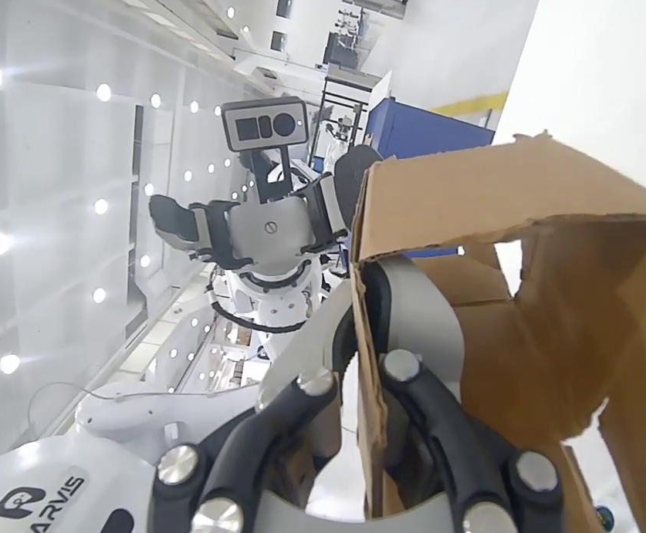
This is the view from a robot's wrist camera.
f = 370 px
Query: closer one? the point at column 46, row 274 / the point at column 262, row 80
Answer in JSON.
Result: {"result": "point at column 46, row 274"}
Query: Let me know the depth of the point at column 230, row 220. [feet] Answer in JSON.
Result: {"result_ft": 0.9}
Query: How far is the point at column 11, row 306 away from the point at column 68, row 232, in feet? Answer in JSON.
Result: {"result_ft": 3.5}
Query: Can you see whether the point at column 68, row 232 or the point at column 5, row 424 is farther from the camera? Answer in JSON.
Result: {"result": "point at column 68, row 232"}
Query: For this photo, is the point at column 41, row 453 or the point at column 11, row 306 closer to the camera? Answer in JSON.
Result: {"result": "point at column 41, row 453"}
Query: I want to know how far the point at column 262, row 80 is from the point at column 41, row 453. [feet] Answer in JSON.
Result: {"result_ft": 27.3}
